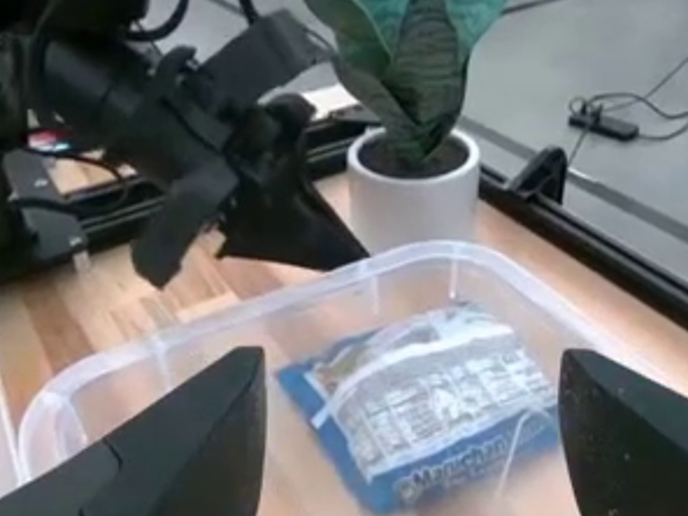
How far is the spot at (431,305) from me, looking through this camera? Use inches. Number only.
12.8

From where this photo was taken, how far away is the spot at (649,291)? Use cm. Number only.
49.8

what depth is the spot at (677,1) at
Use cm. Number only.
361.9

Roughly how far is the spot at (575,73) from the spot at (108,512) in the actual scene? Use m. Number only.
3.155

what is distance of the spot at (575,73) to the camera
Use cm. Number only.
296.7

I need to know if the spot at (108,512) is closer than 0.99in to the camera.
Nope

